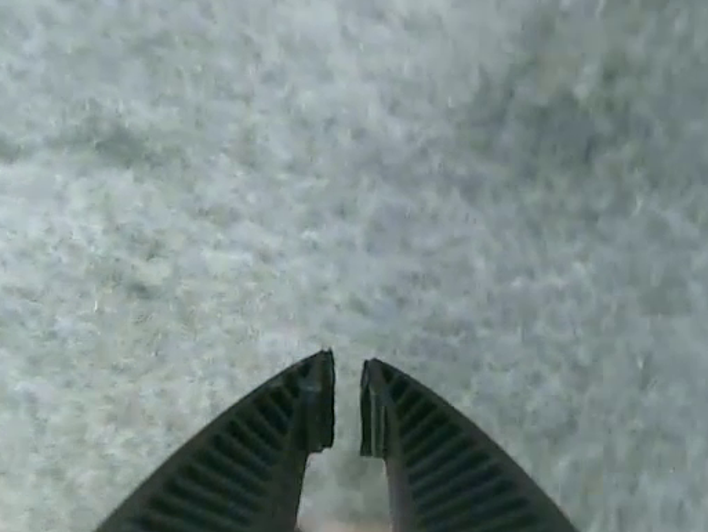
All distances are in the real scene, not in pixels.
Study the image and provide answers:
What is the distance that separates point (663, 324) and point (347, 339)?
4.12 inches

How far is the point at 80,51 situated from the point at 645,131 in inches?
6.95

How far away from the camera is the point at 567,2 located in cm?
18.4

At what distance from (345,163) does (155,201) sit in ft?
0.207

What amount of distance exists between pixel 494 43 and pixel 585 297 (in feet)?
0.280

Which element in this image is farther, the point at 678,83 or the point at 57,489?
the point at 57,489

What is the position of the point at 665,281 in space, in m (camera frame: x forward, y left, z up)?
(0.196, -0.101, -0.005)

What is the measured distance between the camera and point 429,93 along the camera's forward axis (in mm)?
193

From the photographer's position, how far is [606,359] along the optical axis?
0.664ft

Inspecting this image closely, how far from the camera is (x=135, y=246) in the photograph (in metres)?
0.210

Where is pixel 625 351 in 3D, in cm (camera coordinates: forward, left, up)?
(20.1, -9.0, -2.8)

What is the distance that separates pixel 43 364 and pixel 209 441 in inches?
5.65

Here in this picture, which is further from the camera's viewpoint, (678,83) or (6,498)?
(6,498)

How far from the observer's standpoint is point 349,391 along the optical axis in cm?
21.3

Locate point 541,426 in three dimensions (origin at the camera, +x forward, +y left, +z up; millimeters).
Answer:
(208, -64, -55)

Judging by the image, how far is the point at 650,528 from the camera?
21.1 cm

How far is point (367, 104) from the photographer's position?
7.69 inches

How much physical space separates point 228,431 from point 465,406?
121 millimetres

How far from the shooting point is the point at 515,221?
0.646ft

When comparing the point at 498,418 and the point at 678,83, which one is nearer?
the point at 678,83

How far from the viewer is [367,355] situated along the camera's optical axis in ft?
0.691
